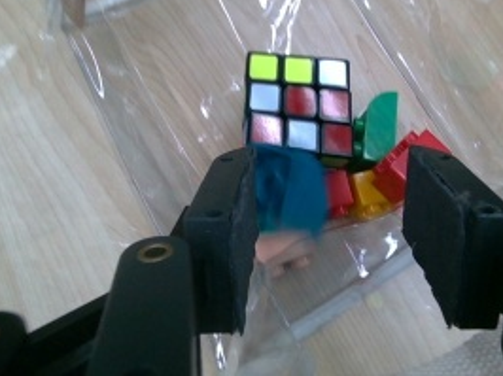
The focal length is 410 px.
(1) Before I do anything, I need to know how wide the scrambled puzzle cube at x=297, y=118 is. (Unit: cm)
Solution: 5.4 centimeters.
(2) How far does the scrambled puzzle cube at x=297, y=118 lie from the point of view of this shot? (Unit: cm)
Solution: 21.0 centimeters.
